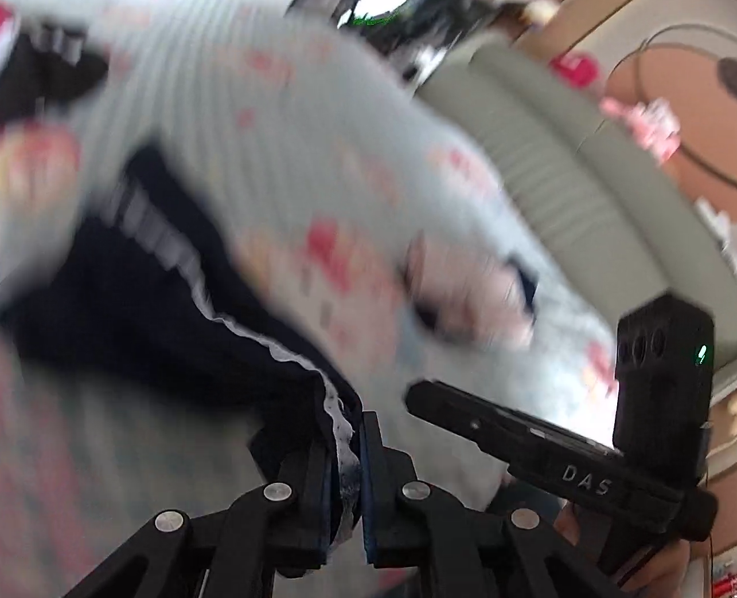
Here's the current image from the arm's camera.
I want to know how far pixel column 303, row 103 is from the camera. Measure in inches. about 23.3 inches
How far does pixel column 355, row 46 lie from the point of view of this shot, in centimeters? about 91.8 centimeters
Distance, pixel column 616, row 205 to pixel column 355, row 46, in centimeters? about 89.2 centimeters
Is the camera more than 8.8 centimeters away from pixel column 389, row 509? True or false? false
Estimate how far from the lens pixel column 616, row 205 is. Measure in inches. about 29.8 inches
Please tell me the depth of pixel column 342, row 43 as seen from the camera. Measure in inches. about 34.6 inches
